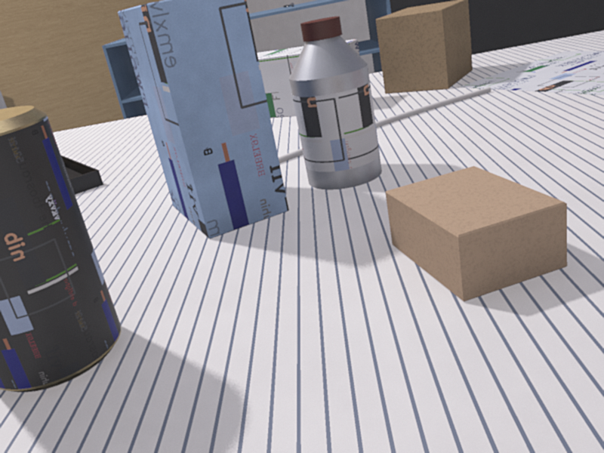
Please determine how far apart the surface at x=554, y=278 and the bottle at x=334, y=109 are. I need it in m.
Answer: ~0.210 metres
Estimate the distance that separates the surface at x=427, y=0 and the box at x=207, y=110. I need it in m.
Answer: That's roughly 1.941 metres.
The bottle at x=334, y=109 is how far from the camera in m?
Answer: That's 0.428 metres.
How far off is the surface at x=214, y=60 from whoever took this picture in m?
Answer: That's 0.373 metres.
